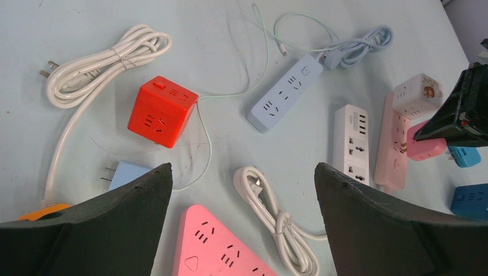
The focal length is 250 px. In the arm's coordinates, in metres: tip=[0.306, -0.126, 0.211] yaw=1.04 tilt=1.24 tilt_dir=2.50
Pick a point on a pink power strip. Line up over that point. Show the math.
Pink power strip: pixel (212, 254)
Where the gripper would land: (199, 203)
Gap right in the picture ~ 0.015 m
Gap up in the picture ~ -0.061 m
Picture right, in the arm's axes = (cos(yaw), sin(yaw)) = (cos(1.04), sin(1.04)) = (0.506, 0.862)
Picture up, in the arm's axes = (-sin(yaw), cos(yaw)) = (-0.862, 0.506)
Move = gap right * picture right + gap up * picture up = 0.015 * (0.506, 0.862) + (-0.061) * (-0.862, 0.506) = (0.060, -0.018) m
New position = tip + move = (0.306, -0.126) + (0.060, -0.018) = (0.366, -0.144) m
Distance to move = sqrt(0.060**2 + (-0.018)**2) = 0.063 m
Lined up before moving (within 0.02 m)? 0.063 >= 0.02, so no
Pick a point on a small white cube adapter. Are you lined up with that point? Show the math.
Small white cube adapter: pixel (417, 94)
Where the gripper would land: (199, 203)
Gap right in the picture ~ 0.349 m
Gap up in the picture ~ 0.182 m
Picture right, in the arm's axes = (cos(yaw), sin(yaw)) = (cos(1.04), sin(1.04)) = (0.506, 0.862)
Picture up, in the arm's axes = (-sin(yaw), cos(yaw)) = (-0.862, 0.506)
Move = gap right * picture right + gap up * picture up = 0.349 * (0.506, 0.862) + 0.182 * (-0.862, 0.506) = (0.020, 0.393) m
New position = tip + move = (0.306, -0.126) + (0.020, 0.393) = (0.326, 0.267) m
Distance to move = sqrt(0.020**2 + 0.393**2) = 0.394 m
Lined up (within 0.02 m)? 0.394 >= 0.02, so no
